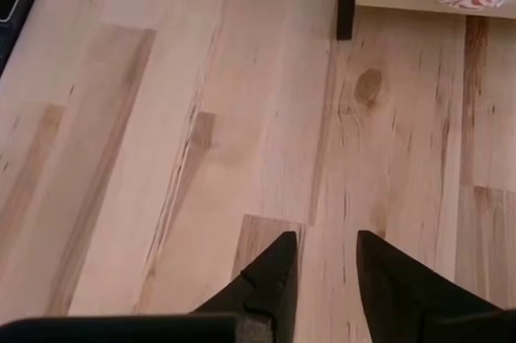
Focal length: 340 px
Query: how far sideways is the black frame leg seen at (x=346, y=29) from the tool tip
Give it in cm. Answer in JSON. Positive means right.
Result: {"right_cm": 2.4}
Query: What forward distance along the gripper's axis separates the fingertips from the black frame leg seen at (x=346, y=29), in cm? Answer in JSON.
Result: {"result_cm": 16.9}
